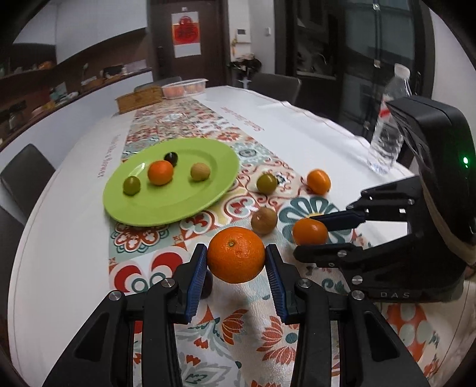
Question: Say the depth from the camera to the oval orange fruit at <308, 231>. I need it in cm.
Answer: 15.2

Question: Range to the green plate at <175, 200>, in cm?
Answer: 23.5

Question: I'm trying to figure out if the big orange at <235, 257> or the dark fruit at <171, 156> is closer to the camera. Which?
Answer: big orange

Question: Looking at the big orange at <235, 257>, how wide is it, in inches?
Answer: 1.5

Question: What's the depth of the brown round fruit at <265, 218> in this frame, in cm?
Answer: 18.3

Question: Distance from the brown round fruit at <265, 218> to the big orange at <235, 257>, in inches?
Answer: 3.3

